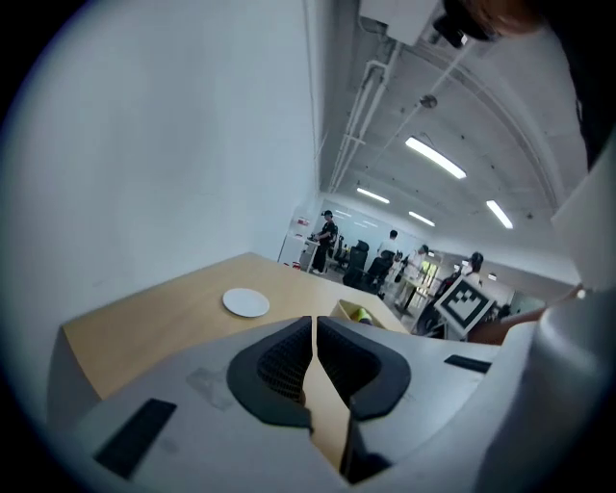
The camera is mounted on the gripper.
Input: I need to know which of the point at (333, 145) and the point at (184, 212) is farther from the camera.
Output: point at (333, 145)
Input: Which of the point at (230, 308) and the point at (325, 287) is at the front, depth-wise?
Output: point at (230, 308)
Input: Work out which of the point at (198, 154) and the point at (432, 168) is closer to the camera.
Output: point at (198, 154)
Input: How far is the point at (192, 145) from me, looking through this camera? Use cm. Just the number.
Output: 29
